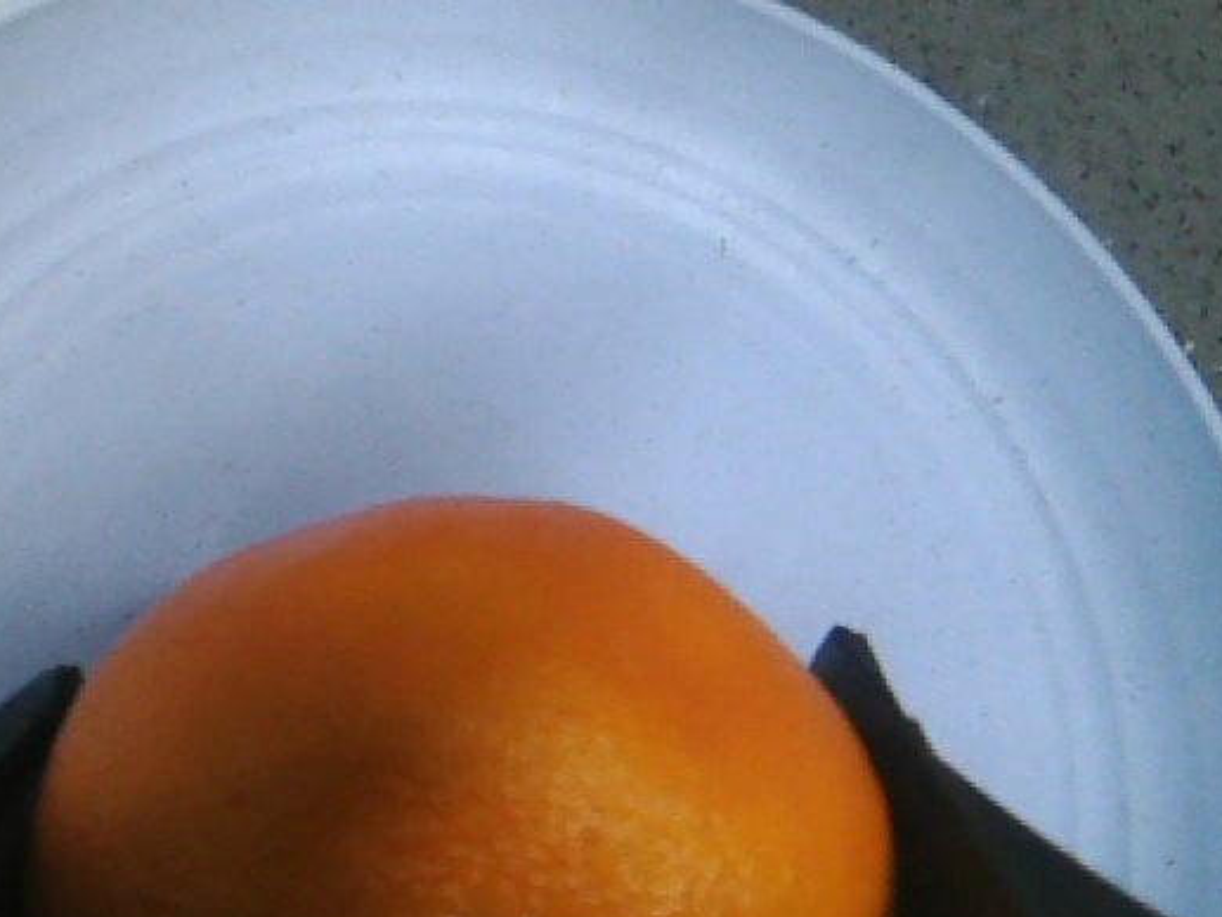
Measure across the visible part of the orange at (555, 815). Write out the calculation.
True size ≈ 6.6 cm
Edges: (39, 815), (885, 815)
Size in pixels = 885 − 39 = 846 px
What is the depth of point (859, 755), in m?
0.10
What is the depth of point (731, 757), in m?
0.08
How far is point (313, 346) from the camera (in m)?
0.18
